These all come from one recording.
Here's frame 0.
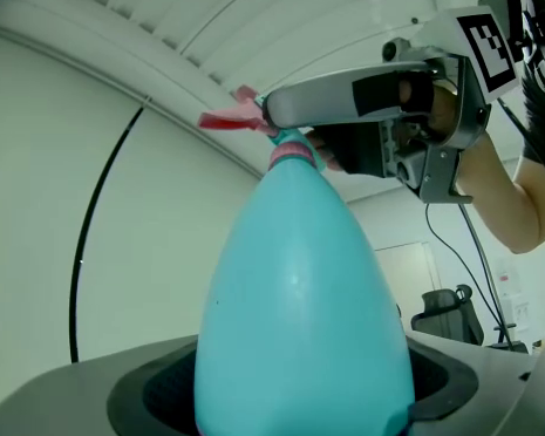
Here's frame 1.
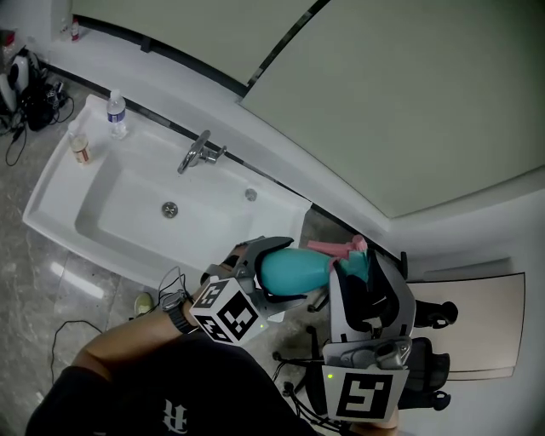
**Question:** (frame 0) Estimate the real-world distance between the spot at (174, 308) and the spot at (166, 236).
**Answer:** ~0.46 m.

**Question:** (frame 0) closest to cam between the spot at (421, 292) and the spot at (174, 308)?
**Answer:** The spot at (174, 308).

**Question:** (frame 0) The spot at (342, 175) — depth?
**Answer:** ~2.61 m.

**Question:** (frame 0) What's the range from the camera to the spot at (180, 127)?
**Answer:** ~1.43 m.

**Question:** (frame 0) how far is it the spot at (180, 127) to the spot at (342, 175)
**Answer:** ~2.20 m.

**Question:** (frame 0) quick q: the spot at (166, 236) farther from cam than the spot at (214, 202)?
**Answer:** Nope.

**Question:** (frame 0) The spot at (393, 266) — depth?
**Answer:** ~1.85 m.

